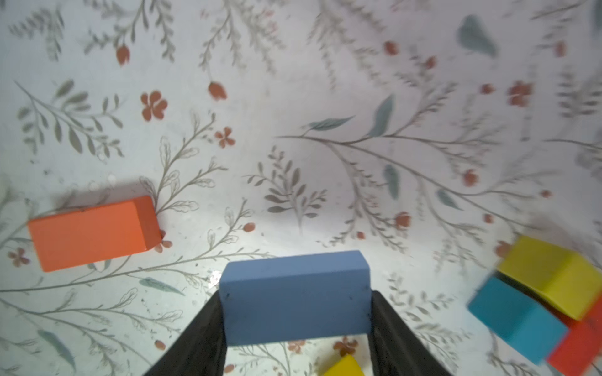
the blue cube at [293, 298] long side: 59 mm
